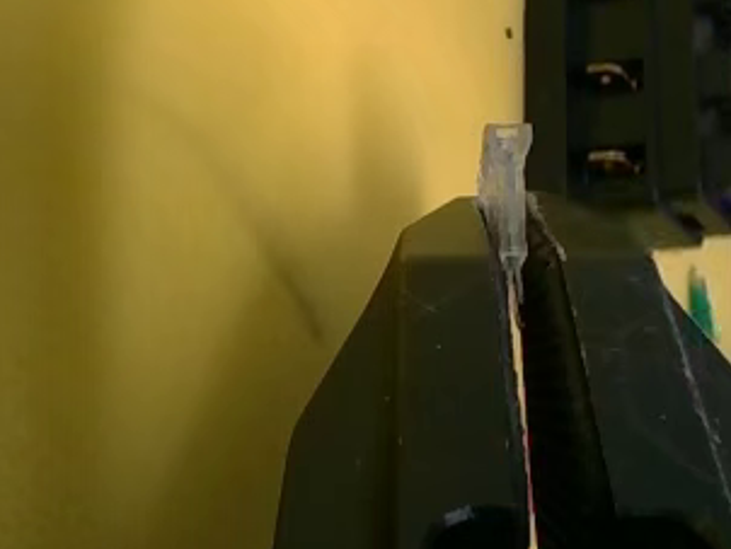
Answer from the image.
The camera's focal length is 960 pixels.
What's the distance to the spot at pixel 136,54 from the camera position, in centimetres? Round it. 8 cm
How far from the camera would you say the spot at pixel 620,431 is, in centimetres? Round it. 6 cm
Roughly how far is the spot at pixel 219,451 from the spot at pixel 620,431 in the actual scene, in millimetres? 41 mm
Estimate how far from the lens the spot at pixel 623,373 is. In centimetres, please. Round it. 7 cm
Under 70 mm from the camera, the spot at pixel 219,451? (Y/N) N
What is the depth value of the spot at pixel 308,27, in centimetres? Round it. 11 cm
